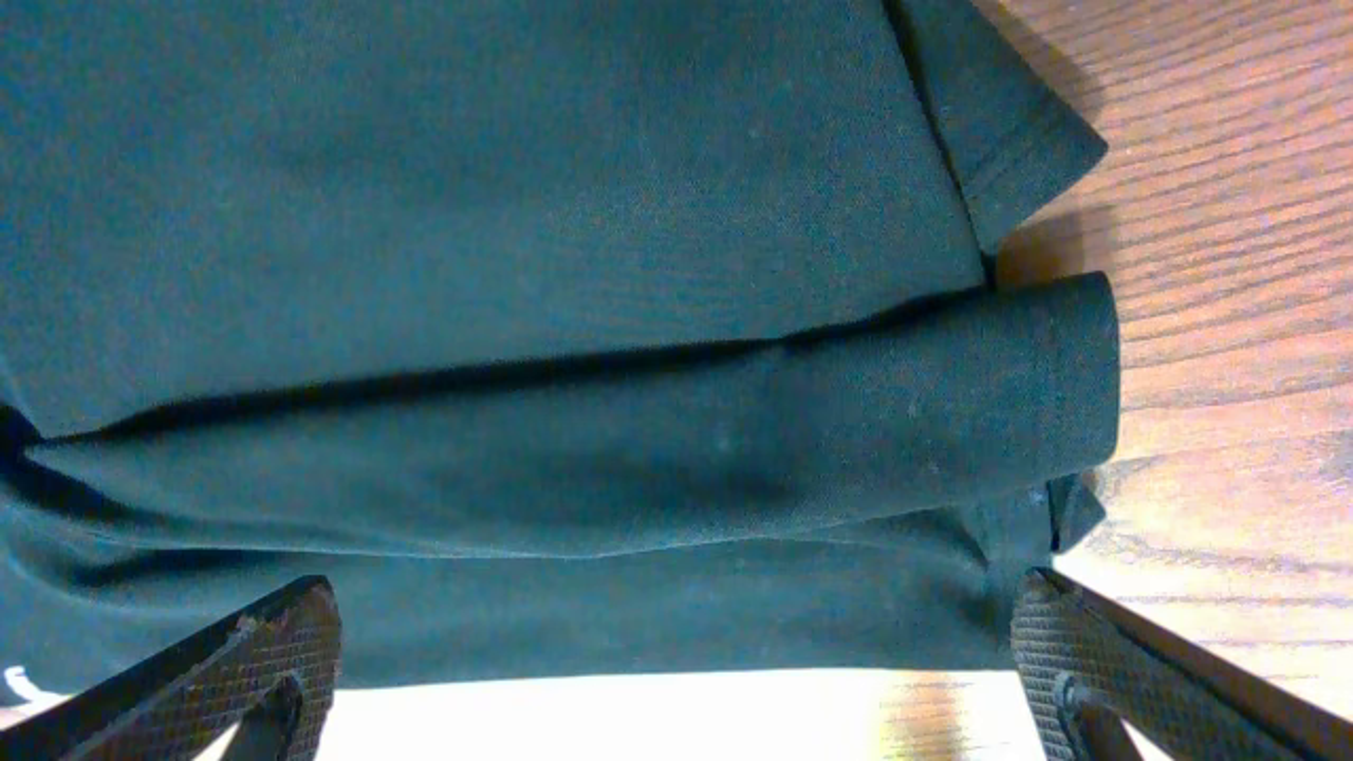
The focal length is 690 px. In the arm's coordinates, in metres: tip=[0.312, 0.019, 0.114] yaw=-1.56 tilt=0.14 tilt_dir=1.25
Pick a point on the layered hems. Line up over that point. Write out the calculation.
Layered hems: pixel (635, 444)
Where the gripper would land: (724, 350)
Gap right in the image ≈ -0.025 m
Gap up in the image ≈ -0.029 m
Image right, in the arm's axes = (cos(yaw), sin(yaw)) = (cos(-1.56), sin(-1.56)) = (0.011, -1.000)
Image up, in the arm's axes = (-sin(yaw), cos(yaw)) = (1.000, 0.011)
Move = gap right × image right + gap up × image up = -0.025 × (0.011, -1.000) + (-0.029) × (1.000, 0.011) = (-0.029, 0.025) m
Target = tip + move = (0.312, 0.019) + (-0.029, 0.025) = (0.283, 0.044) m
Distance to move = √((-0.029)² + 0.025²) = 0.038 m
Lined up before the move (within 0.02 m)? 0.038 ≥ 0.02, so no
